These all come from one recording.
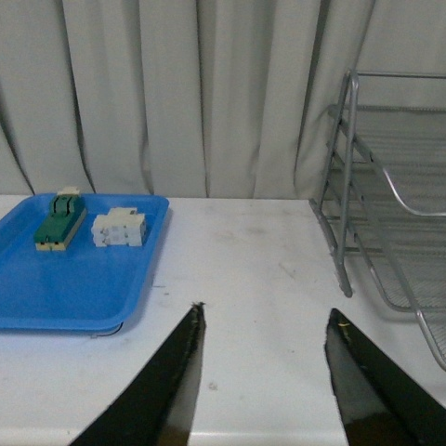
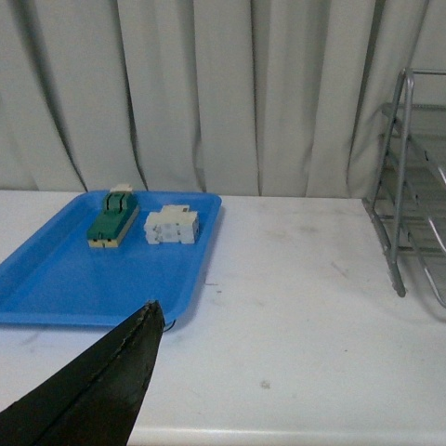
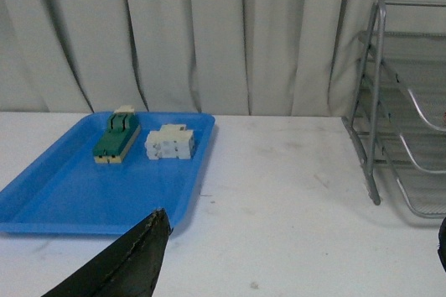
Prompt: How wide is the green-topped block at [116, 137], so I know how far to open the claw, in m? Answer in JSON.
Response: {"result_m": 0.056}

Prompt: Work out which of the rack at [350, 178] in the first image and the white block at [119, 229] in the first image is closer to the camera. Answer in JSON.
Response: {"result": "rack"}

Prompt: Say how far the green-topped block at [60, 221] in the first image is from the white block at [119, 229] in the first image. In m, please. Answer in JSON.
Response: {"result_m": 0.104}

